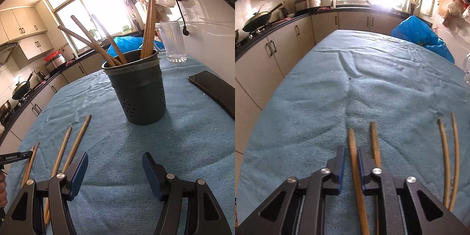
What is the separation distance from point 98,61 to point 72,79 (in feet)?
1.664

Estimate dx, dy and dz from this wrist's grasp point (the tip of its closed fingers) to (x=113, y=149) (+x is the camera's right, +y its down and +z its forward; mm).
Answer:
(-4, 3, 35)

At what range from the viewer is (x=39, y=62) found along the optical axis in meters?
1.553

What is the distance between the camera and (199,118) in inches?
5.51

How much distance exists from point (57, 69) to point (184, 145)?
1.817 metres

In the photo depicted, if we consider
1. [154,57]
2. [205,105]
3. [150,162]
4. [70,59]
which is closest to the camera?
[150,162]

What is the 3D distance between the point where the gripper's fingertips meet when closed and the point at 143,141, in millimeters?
49

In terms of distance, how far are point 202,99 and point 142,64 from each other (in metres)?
0.145

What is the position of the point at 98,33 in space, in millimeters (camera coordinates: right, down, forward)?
(-281, -1353, 1382)

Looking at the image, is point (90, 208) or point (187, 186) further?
point (90, 208)

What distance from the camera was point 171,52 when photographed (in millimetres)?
306

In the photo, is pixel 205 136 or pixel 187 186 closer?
pixel 187 186

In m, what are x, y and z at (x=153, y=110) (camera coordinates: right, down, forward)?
(0.053, -0.011, 0.155)

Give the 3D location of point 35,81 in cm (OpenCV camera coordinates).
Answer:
(-142.2, -66.5, 147.0)

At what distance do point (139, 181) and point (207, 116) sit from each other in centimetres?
14.5

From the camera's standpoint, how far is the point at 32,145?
268 millimetres

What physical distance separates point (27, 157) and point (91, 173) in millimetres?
217

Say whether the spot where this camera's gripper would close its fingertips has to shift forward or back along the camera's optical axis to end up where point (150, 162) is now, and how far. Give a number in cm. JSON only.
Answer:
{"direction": "back", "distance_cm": 3.7}

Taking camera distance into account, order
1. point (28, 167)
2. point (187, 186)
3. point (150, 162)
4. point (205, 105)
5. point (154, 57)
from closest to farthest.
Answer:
point (187, 186) → point (150, 162) → point (154, 57) → point (205, 105) → point (28, 167)

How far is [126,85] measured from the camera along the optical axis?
0.131 metres

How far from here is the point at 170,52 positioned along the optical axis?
0.310 metres

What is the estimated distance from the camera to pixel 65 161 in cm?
17.6

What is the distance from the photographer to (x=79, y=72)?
4.779ft

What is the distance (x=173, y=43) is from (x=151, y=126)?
316mm

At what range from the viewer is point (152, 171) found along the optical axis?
0.080 m

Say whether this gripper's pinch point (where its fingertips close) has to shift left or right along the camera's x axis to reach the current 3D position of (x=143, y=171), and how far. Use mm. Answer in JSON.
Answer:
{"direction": "right", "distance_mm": 34}

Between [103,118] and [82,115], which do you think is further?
[82,115]
